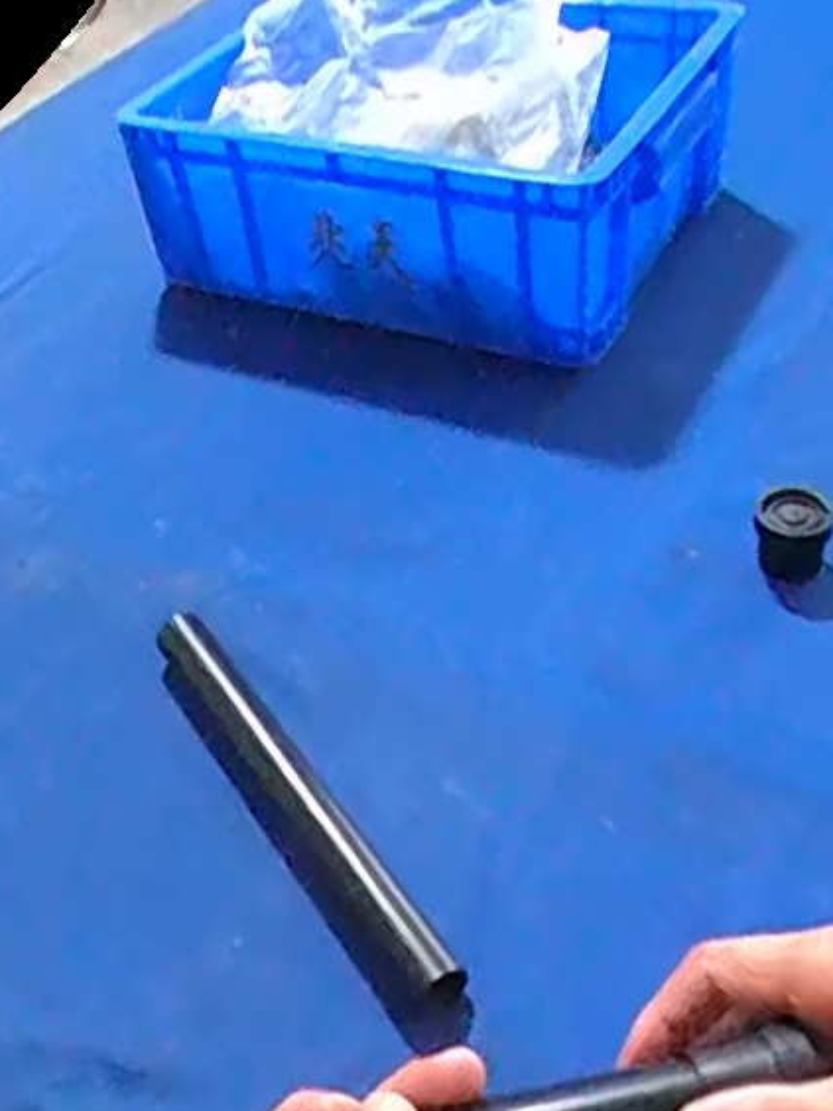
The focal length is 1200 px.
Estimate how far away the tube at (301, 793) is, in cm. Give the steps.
Endpoints: (161, 627), (440, 997)
True size ≈ 19.6 cm
Size in pixels = √((440 - 161)² + (997 - 627)²) = 463 px
Distance = focal length · true size / size in pixels = 1200 · 19.6 / 463 = 50.8 cm
